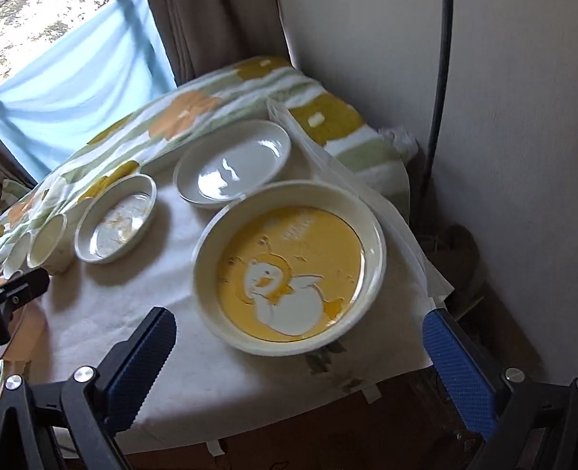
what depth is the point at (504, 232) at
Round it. 57 centimetres
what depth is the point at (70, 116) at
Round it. 117 centimetres
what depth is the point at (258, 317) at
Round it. 28 centimetres
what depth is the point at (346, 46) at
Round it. 81 centimetres
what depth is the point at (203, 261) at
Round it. 31 centimetres
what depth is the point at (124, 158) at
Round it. 91 centimetres
